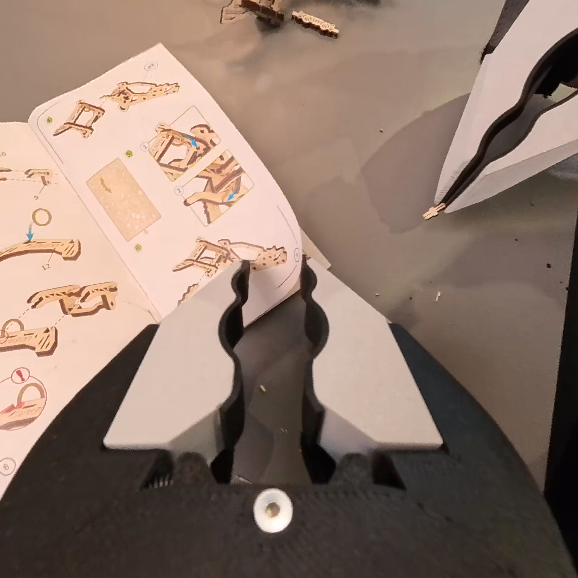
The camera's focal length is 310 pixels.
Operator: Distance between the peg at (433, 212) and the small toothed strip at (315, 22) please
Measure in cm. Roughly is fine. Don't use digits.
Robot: Fifteen centimetres
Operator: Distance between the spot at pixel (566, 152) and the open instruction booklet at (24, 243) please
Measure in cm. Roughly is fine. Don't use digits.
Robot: Twenty-four centimetres
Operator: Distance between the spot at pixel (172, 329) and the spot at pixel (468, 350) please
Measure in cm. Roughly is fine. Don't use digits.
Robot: Sixteen centimetres
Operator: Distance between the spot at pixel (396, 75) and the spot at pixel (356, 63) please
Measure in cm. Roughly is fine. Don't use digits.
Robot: Three centimetres
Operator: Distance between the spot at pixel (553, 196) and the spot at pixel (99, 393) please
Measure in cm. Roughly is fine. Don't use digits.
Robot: Twenty-six centimetres
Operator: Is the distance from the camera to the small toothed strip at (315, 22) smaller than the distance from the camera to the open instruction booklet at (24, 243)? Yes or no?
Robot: No
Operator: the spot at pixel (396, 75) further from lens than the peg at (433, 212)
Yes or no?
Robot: Yes
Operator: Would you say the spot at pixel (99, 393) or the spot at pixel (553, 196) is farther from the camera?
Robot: The spot at pixel (553, 196)
